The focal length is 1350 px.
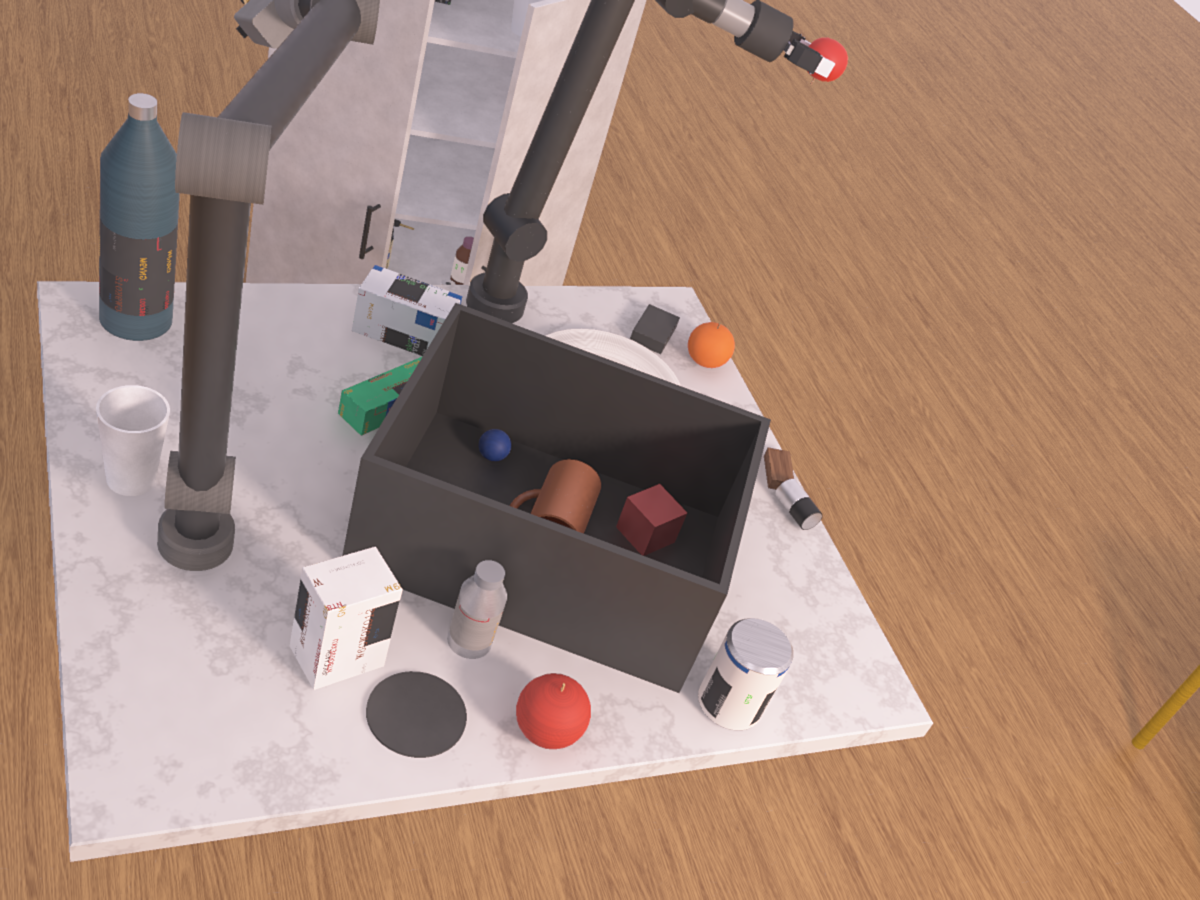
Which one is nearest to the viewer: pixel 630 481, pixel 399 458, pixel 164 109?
pixel 399 458

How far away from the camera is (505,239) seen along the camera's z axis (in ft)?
5.84

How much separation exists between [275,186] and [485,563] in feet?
4.98

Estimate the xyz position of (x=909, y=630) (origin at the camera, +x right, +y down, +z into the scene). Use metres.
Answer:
(0.663, 0.386, 2.900)

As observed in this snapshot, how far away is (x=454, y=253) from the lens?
3.10 meters

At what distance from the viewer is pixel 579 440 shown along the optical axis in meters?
1.69

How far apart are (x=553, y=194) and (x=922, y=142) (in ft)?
7.58

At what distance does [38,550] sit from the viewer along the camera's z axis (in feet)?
8.12

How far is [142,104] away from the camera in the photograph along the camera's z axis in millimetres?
1493

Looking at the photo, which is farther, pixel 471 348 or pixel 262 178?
pixel 471 348

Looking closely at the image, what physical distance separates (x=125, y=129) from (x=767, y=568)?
2.968ft

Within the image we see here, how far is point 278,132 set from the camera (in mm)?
1098

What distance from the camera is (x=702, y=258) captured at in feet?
12.27

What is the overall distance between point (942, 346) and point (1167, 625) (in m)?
0.99

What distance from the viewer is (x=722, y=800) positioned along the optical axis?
8.080 ft

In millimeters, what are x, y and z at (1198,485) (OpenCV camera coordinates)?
(1574, 93, 3562)

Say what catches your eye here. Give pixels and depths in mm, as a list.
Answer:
- ball (494, 445): 1650 mm
- box (401, 310): 1750 mm

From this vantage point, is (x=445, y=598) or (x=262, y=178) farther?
(x=445, y=598)
